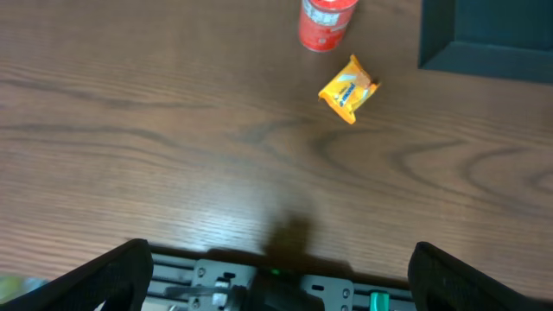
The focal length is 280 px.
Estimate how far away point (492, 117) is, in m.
0.40
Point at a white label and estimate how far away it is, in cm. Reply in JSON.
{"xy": [325, 18], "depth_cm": 32.9}
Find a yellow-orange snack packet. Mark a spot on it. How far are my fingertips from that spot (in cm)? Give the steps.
Where the fingertips would meet: pixel (275, 255), depth ≈ 9.5 cm
Yellow-orange snack packet: pixel (352, 86), depth ≈ 37.4 cm
Ahead = object depth - fingertip depth = 37.4 - 9.5 = 27.9 cm
Right of the fingertips ≈ 10.0 cm
Down from the fingertips ≈ -12.6 cm
Straight-line distance = √(ahead² + right² + down²) = √(27.9² + 10.0² + (-12.6)²) = 32.2 cm
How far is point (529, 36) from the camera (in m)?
0.33
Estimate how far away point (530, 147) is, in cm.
39.1
